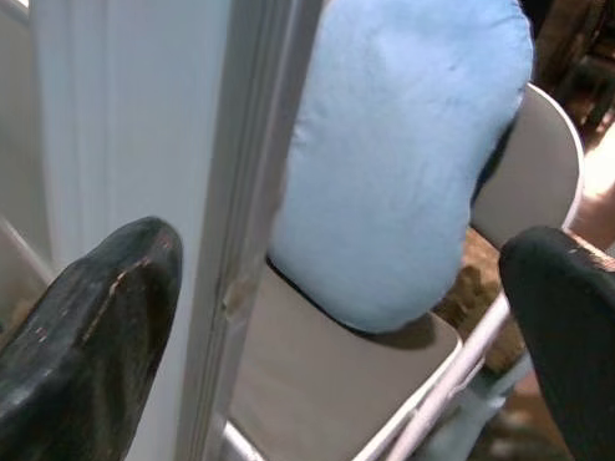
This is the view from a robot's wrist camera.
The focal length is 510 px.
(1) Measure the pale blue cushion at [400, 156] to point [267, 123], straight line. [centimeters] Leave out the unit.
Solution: 38.0
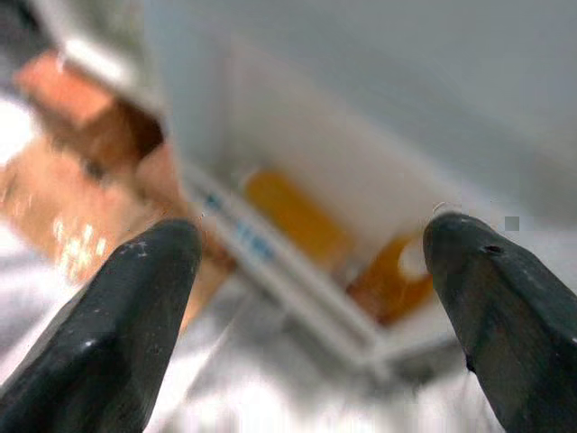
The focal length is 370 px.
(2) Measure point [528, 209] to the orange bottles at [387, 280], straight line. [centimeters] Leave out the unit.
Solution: 19.1
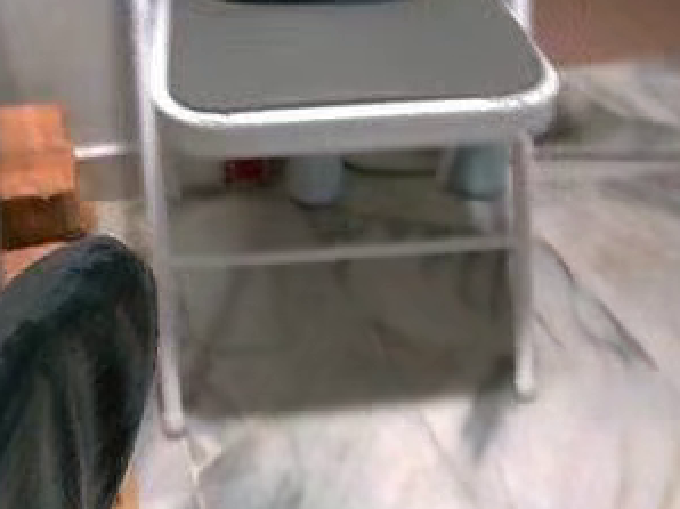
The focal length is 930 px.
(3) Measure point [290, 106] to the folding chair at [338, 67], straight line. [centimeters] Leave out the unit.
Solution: 7.9
